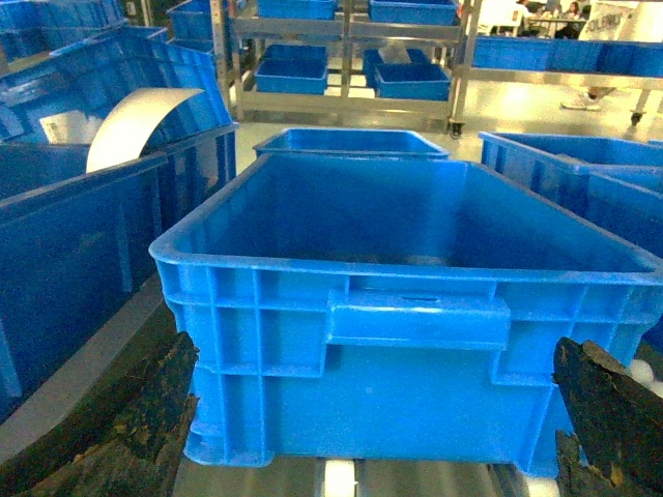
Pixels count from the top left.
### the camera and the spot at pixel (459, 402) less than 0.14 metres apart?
nope

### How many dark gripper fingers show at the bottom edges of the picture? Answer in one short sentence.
There are two dark gripper fingers.

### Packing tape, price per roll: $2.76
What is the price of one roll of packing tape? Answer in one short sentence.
One roll of packing tape costs $2.76.

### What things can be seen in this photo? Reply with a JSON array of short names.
["blue plastic bins", "curved white sheet", "metal rack", "dark gripper fingers"]

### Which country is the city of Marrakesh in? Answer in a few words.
Morocco

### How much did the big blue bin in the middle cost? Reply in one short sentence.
The photo doesn't show what the bin cost, so I can't tell.

